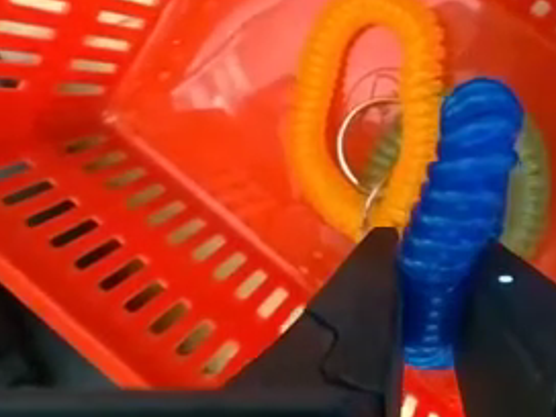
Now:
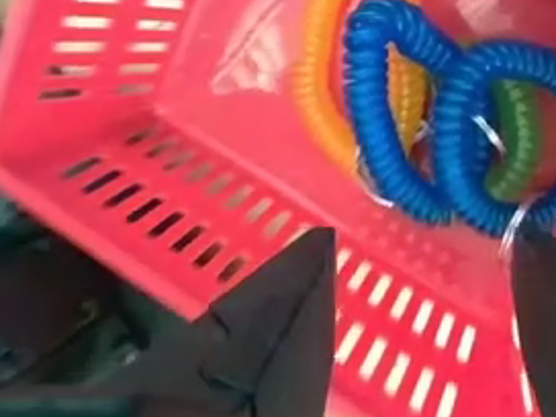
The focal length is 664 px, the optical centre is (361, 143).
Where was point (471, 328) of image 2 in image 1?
[434, 414]
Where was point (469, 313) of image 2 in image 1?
[432, 398]
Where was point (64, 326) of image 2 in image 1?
out of view
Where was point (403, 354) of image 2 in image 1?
out of view
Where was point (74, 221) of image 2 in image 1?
out of view
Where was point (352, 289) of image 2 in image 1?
hidden
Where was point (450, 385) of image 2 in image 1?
out of view
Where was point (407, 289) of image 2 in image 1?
hidden
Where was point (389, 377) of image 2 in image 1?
out of view
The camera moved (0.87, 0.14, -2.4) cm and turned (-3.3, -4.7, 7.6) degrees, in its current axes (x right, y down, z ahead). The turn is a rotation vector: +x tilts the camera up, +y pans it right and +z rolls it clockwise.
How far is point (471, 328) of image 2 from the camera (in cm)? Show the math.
In image 1: (434, 414)
Lens distortion: small
Without the rotation = (434, 414) rotated by (3.3, 4.7, -7.6) degrees = (520, 359)
Shift in x = 520 - 471 = 49 px
Pixels from centre = 520 - 361 = 159 px
Depth = (focal length × move right - pixels from centre × move ahead) / shift = (664 × 0.87 - 159 × (-2.4)) / 49 = (577.68 - (-381.6)) / 49 = 959.28 / 49 = 19.6 cm
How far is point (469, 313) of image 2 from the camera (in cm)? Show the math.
In image 1: (432, 398)
Lens distortion: small
Without the rotation = (432, 398) rotated by (3.3, 4.7, -7.6) degrees = (516, 343)
Shift in x = 516 - 469 = 47 px
Pixels from centre = 516 - 361 = 155 px
Depth = (focal length × move right - pixels from centre × move ahead) / shift = (664 × 0.87 - 155 × (-2.4)) / 47 = (577.68 - (-372)) / 47 = 949.68 / 47 = 20.2 cm
